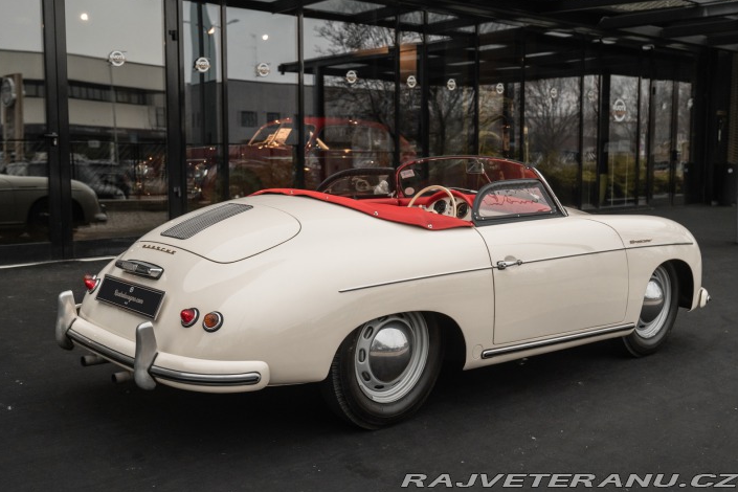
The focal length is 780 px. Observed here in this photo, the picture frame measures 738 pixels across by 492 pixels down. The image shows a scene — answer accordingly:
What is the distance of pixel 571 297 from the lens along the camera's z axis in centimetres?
444

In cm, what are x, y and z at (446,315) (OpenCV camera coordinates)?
(39, 35, 395)

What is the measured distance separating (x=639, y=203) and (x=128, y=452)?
1558 centimetres

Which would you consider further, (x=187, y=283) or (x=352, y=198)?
(x=352, y=198)

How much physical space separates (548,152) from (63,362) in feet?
38.1

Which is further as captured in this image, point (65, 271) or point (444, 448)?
point (65, 271)

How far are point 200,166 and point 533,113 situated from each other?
6987 millimetres

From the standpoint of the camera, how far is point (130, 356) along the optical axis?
3.50 meters

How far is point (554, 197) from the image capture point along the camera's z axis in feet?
15.7

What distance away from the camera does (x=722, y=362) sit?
201 inches

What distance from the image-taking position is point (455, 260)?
3.98m

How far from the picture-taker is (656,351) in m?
5.30

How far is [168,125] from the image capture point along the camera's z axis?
389 inches

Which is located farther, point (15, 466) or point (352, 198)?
point (352, 198)

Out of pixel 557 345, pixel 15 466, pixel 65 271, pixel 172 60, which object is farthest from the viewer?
pixel 172 60

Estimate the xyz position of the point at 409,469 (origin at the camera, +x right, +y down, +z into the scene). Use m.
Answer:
(0.18, 0.98, 3.41)

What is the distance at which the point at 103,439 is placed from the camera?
373 cm

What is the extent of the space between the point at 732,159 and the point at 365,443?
1820cm

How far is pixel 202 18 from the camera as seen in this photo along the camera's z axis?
10.1 meters

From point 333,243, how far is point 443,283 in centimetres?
59

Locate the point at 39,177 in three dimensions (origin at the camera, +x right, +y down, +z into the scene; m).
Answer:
(-3.76, -0.78, 8.89)

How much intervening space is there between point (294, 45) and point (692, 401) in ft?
26.6

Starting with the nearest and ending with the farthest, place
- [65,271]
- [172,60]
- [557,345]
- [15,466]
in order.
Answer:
[15,466] < [557,345] < [65,271] < [172,60]
